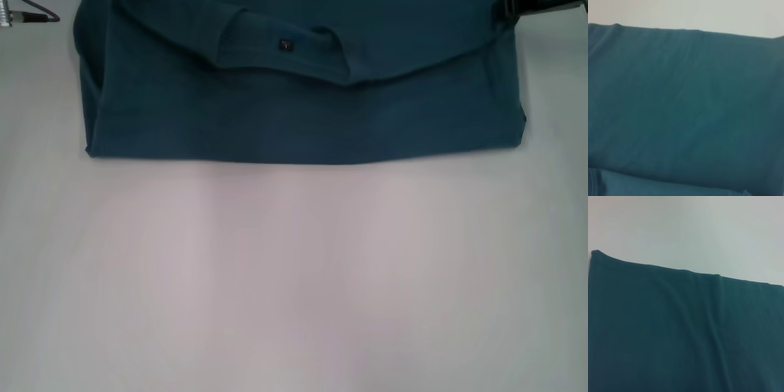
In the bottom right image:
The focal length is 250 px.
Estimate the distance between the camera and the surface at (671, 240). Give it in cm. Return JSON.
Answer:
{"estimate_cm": 48.2}
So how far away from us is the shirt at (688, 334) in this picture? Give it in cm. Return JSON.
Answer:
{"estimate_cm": 34.7}
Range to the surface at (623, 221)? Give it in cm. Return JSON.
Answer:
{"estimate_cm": 45.8}
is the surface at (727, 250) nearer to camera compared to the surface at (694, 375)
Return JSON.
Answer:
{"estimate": false}
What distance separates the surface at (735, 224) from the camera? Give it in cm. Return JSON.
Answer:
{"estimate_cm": 63.7}
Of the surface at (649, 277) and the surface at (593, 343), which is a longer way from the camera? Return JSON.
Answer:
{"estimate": "surface at (649, 277)"}
